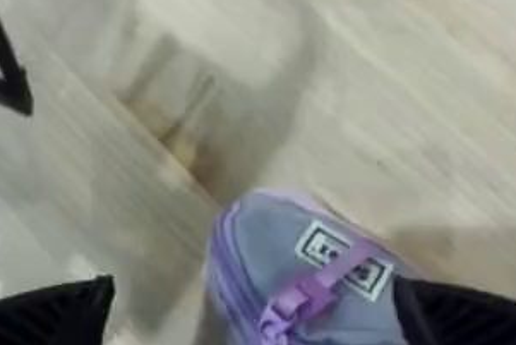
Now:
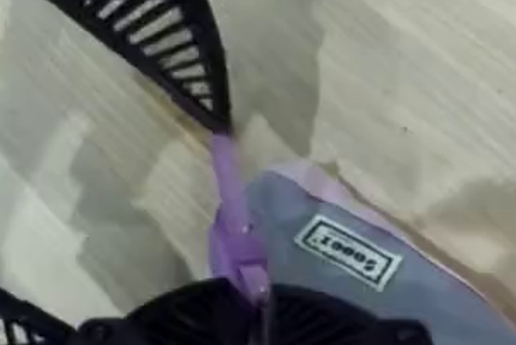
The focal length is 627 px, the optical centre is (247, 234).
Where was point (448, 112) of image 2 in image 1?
[420, 149]
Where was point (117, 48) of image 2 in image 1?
moved
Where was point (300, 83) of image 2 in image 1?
[283, 112]
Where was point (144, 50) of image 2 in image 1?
moved
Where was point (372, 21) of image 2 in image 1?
[354, 60]
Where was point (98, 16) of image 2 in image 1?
moved
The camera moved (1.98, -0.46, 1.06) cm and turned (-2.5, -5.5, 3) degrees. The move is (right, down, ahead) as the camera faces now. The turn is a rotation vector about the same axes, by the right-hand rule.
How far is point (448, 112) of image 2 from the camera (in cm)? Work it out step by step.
In image 1: (420, 149)
Lens distortion: small
Without the rotation = (420, 149) rotated by (2.5, 5.5, -3) degrees = (483, 107)
Shift in x = 483 - 448 = 35 px
Pixels from centre = 483 - 247 = 236 px
Depth = (focal length * move right - pixels from centre * move ahead) / shift = (627 * 1.98 - 236 * 1.06) / 35 = (1241.46 - 250.16) / 35 = 991.3 / 35 = 28.3 cm
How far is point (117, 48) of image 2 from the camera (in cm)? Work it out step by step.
In image 1: it moved, so can't triangulate
Depth: about 21.3 cm
